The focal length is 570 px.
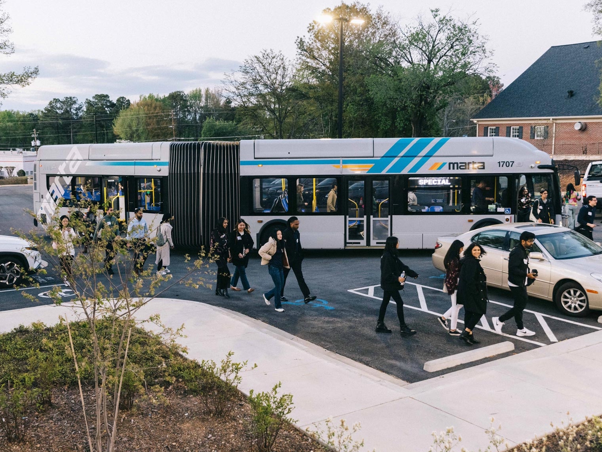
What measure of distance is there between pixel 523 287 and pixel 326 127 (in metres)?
41.6

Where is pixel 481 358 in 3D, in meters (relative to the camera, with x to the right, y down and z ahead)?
(2.72, 2.00, 8.61)

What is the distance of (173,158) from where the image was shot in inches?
717

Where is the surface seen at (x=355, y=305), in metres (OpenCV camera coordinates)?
(1.13, 1.64, 11.77)

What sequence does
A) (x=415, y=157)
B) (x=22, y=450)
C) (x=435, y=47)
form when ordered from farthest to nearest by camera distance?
(x=435, y=47), (x=415, y=157), (x=22, y=450)

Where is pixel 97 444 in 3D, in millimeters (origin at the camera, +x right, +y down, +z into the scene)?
(-1786, 1913, 4991)

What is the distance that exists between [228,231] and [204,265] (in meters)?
2.61

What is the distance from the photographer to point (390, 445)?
562 cm

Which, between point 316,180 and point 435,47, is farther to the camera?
point 435,47

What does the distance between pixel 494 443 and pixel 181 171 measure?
14740 mm

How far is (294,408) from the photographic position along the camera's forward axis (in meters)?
6.20

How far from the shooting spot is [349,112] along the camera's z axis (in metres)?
45.1

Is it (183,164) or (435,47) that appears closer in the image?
(183,164)

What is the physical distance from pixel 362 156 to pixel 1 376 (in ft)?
39.2

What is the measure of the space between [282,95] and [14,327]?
132 feet

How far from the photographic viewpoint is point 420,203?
17.2 metres

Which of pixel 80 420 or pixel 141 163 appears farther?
pixel 141 163

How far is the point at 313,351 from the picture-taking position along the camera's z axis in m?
8.83

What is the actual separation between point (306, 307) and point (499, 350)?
4101 millimetres

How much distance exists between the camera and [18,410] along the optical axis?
5769 millimetres

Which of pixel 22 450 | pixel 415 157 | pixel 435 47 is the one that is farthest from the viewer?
pixel 435 47

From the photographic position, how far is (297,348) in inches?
348

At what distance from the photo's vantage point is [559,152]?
155 feet
